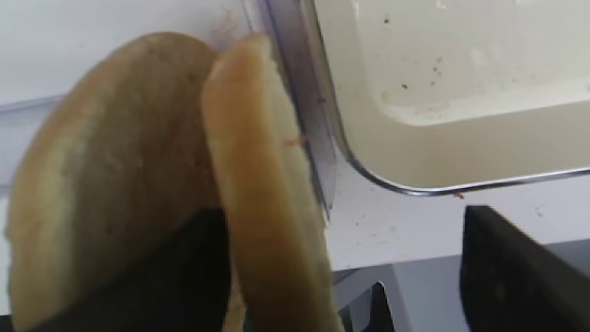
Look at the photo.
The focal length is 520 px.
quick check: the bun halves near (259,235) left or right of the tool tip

left

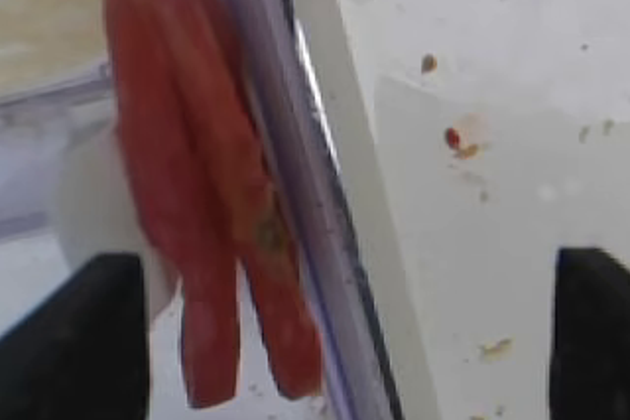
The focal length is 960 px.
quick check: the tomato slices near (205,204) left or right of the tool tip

left

